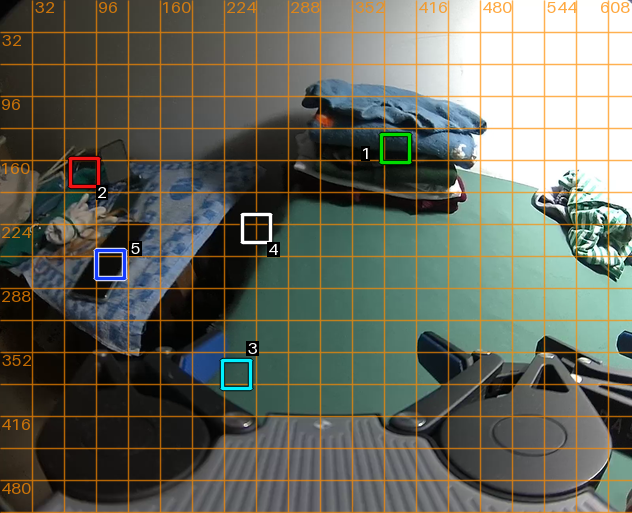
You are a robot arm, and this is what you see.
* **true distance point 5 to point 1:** 44.9 centimetres
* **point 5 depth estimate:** 35.5 centimetres
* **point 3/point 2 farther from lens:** point 2
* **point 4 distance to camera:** 78.4 centimetres
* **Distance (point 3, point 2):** 64.4 centimetres
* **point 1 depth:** 37.6 centimetres
